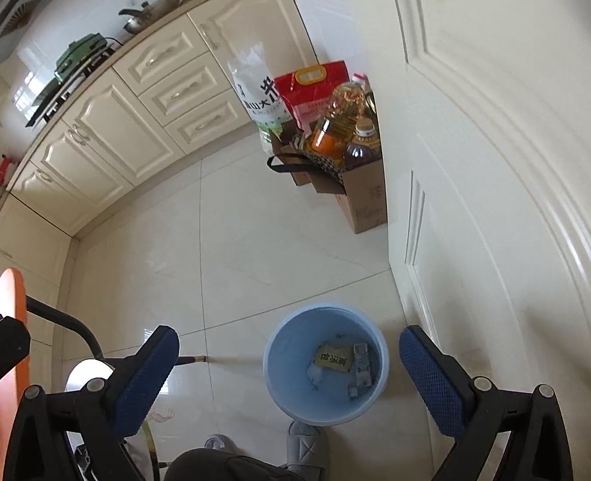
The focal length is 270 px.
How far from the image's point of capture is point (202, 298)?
0.951 metres

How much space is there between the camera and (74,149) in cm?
101.8

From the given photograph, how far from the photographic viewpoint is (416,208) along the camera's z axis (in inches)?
13.62

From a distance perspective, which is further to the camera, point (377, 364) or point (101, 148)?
point (101, 148)

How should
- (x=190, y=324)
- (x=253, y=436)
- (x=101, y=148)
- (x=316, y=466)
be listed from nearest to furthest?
(x=316, y=466) < (x=253, y=436) < (x=190, y=324) < (x=101, y=148)

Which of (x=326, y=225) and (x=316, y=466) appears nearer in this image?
(x=316, y=466)

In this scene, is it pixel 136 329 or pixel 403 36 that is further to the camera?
pixel 136 329

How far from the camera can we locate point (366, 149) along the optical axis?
2.053 feet

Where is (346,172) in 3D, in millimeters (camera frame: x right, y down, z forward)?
(127, -168, 636)

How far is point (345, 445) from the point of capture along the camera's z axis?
565mm

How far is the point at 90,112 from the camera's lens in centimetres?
90.0

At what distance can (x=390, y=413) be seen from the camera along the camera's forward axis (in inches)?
22.68

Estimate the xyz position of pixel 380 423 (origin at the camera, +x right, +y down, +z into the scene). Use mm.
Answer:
(237, 494, 570)

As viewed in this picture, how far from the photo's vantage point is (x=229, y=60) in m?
0.958

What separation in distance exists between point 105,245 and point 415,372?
1.807 metres

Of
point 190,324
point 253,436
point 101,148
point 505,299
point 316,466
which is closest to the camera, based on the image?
point 505,299

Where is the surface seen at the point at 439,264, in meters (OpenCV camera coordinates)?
(0.185, 0.029, 0.305)

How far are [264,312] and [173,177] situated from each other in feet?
3.392

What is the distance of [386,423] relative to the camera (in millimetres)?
564

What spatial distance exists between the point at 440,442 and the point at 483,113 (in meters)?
0.680

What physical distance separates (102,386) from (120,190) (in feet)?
5.563

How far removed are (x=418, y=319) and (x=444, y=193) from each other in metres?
0.383

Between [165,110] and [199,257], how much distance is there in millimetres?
743
